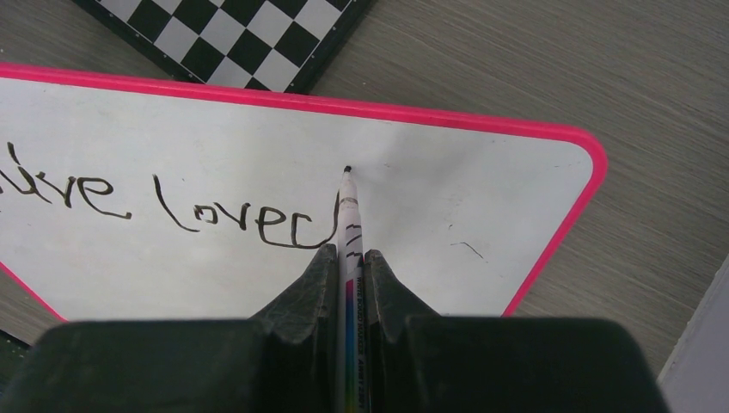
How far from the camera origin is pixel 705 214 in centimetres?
38.5

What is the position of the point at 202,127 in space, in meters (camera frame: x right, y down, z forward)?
(-0.079, -0.042, 0.184)

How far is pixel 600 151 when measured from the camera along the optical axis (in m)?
0.171

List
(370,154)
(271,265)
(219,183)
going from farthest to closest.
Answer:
1. (271,265)
2. (219,183)
3. (370,154)

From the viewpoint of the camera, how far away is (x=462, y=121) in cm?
16.7

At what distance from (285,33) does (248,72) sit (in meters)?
0.056

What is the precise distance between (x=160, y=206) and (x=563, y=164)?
23.1 cm

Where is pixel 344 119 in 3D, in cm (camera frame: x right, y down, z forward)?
(-0.7, -4.2, 17.1)

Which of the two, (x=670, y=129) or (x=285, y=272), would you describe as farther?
(x=670, y=129)

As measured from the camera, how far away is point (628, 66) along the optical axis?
1.253 feet

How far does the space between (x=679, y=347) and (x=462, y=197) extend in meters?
0.378

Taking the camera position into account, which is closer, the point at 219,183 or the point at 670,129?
the point at 219,183

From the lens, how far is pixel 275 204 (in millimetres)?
216

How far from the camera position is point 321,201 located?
8.28 inches

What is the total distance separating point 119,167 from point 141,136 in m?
0.033

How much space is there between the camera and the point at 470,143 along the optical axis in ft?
0.572

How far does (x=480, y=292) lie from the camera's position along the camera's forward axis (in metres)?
0.252

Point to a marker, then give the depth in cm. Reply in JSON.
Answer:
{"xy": [352, 211], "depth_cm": 15.3}
